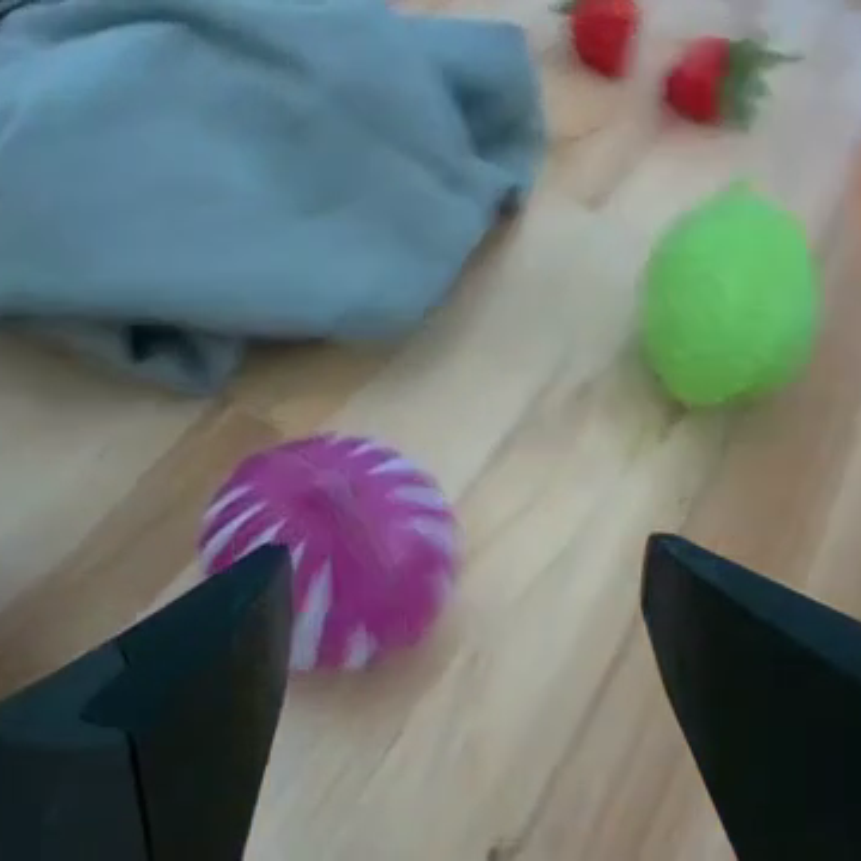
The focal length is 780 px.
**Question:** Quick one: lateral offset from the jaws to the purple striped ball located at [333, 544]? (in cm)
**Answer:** 2.2 left

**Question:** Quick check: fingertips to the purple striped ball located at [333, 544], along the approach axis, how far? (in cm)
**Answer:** 3.9

